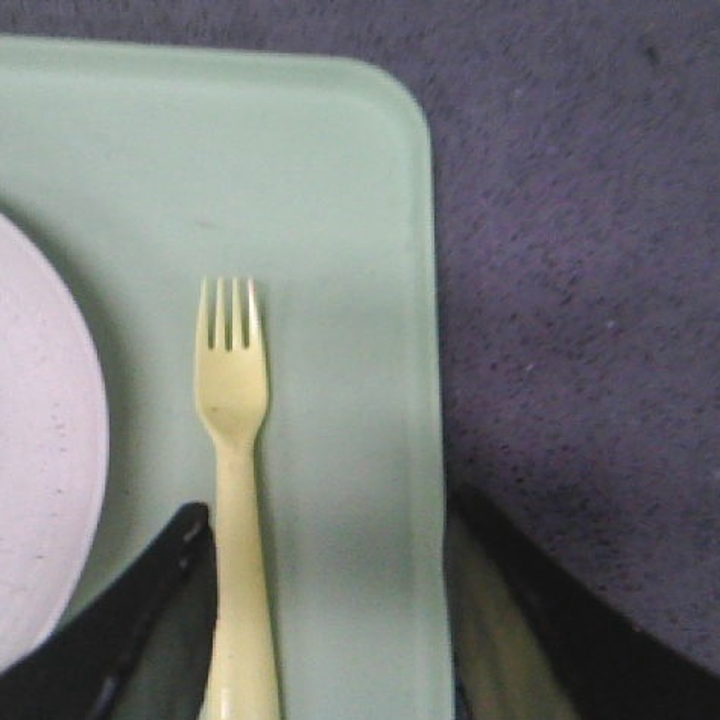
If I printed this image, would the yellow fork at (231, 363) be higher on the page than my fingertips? Yes.
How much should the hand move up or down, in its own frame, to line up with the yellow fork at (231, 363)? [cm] Shift 2.5 centimeters down.
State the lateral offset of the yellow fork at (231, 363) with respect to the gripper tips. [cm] 3.6 centimeters to the left, roughly.
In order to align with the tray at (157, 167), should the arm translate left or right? Hmm, left.
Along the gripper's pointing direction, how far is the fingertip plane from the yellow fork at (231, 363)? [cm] 14.2 centimeters.
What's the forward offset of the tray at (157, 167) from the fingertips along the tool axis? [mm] 186 millimeters ahead.
